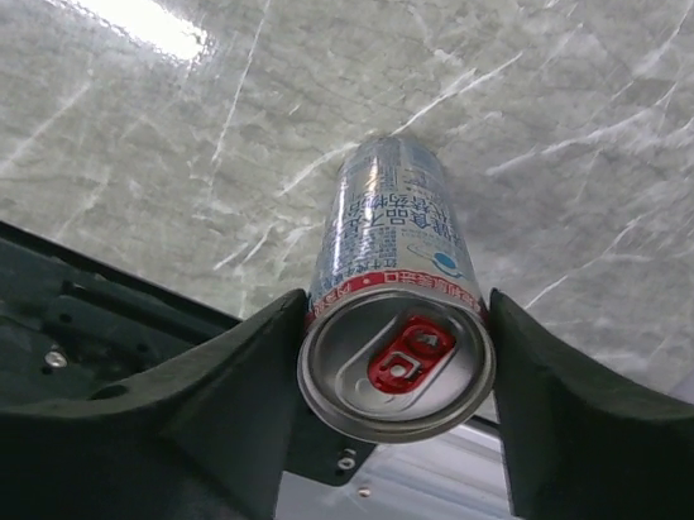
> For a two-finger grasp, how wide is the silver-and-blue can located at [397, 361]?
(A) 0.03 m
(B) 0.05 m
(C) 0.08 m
(B)
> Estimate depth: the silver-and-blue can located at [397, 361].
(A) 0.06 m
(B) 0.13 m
(B)
